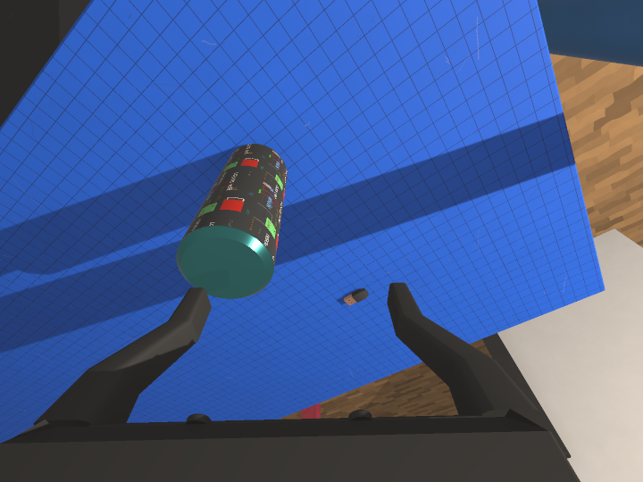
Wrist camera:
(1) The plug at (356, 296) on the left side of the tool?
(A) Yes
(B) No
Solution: (B)
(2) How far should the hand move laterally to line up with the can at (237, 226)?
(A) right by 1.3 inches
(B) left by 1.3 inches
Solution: (B)
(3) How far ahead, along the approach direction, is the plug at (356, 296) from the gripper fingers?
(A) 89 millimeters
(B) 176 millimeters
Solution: (B)
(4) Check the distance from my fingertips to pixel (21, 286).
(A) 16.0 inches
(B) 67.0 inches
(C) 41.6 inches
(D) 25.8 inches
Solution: (A)
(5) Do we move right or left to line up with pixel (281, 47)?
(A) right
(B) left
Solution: (B)
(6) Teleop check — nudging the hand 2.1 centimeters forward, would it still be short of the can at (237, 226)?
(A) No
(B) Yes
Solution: (B)
